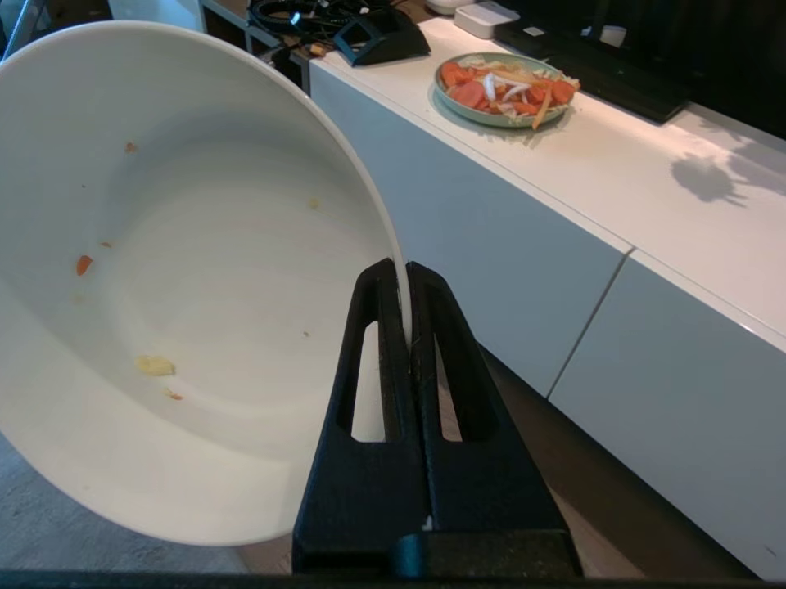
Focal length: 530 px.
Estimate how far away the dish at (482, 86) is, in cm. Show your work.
True size ≈ 18.7 cm
Opposite edges: (435, 79), (570, 101)
Size in the image = sqrt((570 - 435)^2 + (101 - 79)^2) = 137 px
Depth = focal length * true size / size in the image = 530 * 18.7 / 137 = 72.3 cm
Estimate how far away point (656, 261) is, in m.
0.554
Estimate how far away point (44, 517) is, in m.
0.755
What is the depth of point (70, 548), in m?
0.729
